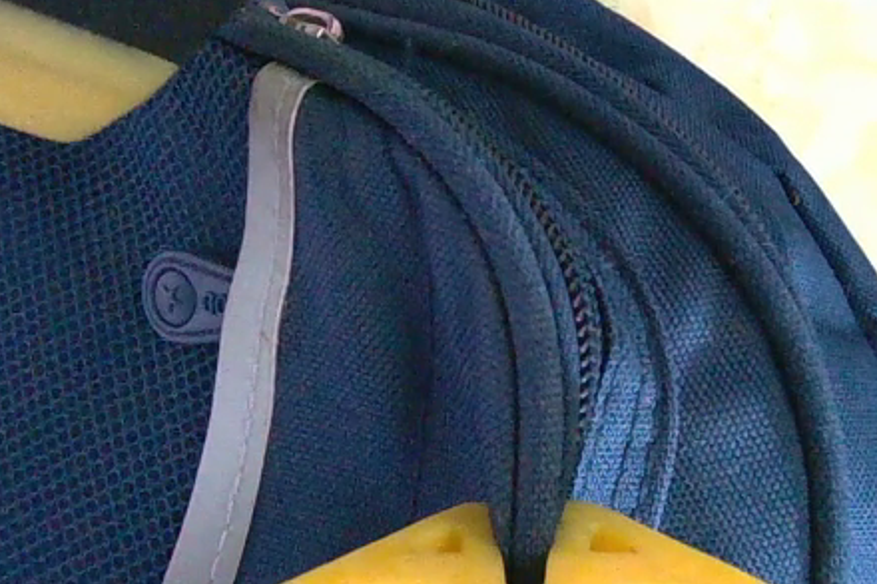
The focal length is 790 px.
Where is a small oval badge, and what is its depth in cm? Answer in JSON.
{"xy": [198, 301], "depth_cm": 11.3}
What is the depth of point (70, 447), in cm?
11.2
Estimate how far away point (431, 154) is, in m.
0.097
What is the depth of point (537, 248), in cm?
9.0
